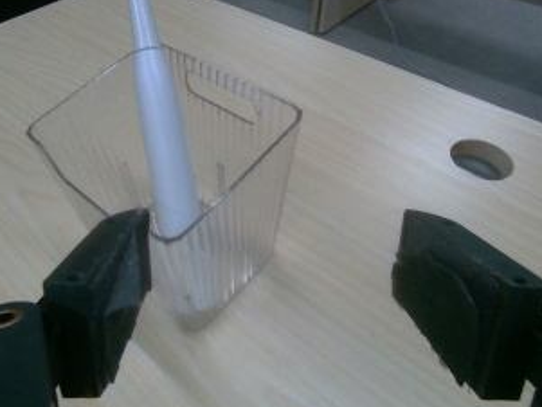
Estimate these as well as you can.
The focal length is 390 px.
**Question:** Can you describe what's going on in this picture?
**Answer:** A clear, ribbed container stands on a pale wood-grain table with a slim white object, which looks like an electric toothbrush, leaning inside it. Two dark gripper fingers reach in from the left and right edges. Beyond the table there is a grey floor with a thin cable on it.

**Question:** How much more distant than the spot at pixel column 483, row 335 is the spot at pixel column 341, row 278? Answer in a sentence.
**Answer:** I'd say 18.9 cm.

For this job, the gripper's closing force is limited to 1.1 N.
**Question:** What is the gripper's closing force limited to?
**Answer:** 1.1 N

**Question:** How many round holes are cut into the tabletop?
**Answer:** There is one round hole in the tabletop.

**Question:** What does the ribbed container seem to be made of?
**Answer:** Clear plastic

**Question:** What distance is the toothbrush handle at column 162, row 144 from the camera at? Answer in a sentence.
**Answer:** That's 20.3 cm.

